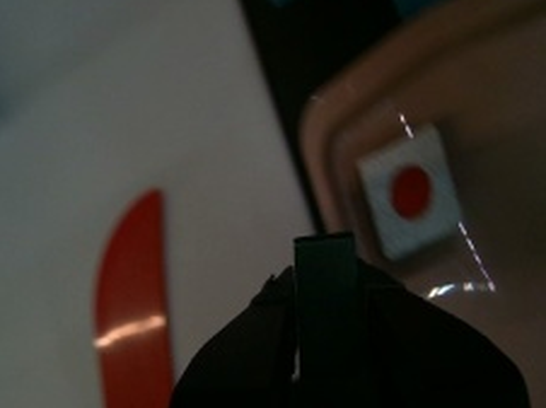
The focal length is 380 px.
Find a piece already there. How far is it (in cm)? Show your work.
Pixel: (407, 191)
Edge pixels: (371, 206), (449, 182)
Size in pixels = √((449 − 371)² + (206 − 182)²) = 82 px
Physical size ≈ 3.9 cm
Depth = focal length × physical size ÷ size in pixels = 380 × 3.9 ÷ 82 = 18.1 cm
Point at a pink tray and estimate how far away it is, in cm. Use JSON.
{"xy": [539, 100], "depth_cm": 18.3}
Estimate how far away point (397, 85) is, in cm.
18.2
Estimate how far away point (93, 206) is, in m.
0.189
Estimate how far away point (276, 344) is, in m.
0.090
